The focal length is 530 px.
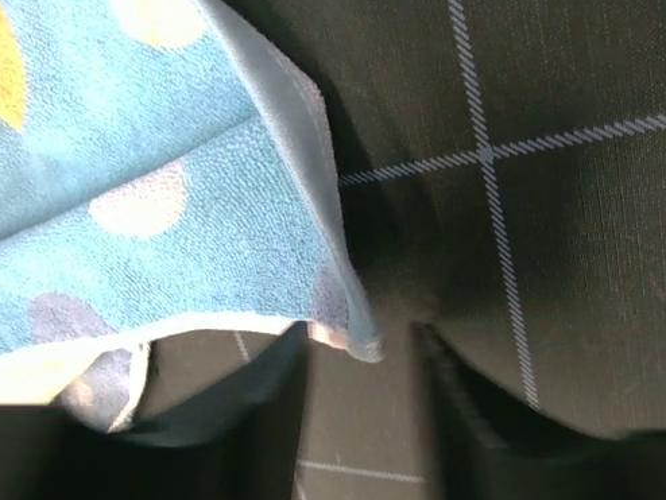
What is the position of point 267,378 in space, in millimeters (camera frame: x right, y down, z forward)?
(-13, 25, 102)

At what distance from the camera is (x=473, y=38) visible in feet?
0.391

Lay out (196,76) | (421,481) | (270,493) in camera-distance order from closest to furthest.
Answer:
(270,493) → (196,76) → (421,481)

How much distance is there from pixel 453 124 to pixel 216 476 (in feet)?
0.322

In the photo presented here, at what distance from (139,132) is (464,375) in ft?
0.436

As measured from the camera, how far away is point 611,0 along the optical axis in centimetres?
10.3

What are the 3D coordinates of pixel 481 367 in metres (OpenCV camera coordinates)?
(0.044, 0.034, 0.151)

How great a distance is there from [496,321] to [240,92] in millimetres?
95

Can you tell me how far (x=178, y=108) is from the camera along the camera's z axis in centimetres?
16.6

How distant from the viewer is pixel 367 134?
0.464ft

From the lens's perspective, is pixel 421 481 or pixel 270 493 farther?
pixel 421 481

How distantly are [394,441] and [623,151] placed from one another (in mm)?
120

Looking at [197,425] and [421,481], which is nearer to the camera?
[197,425]

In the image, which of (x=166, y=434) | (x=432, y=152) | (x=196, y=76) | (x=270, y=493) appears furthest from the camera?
(x=196, y=76)

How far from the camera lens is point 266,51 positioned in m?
0.132

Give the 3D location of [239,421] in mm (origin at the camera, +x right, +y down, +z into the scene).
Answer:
(-14, 26, 80)

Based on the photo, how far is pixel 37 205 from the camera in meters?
0.215

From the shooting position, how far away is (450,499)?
0.285 ft

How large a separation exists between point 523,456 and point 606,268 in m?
0.079

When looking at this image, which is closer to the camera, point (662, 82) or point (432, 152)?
point (662, 82)

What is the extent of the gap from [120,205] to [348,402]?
10.0cm

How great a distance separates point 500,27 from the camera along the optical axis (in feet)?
0.379

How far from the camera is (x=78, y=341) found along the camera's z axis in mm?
215
